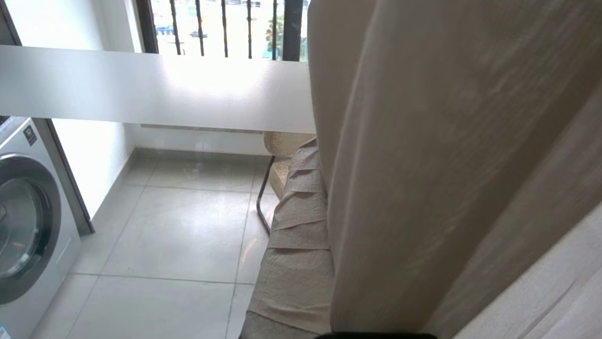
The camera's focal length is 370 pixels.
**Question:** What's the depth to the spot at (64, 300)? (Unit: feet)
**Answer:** 4.7 ft

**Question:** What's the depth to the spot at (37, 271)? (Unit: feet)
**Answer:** 4.1 ft

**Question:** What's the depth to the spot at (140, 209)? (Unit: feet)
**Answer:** 5.9 ft

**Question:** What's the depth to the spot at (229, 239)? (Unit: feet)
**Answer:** 5.7 ft

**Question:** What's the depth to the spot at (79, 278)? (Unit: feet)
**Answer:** 4.9 ft

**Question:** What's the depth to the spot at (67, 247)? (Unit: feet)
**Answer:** 4.8 ft

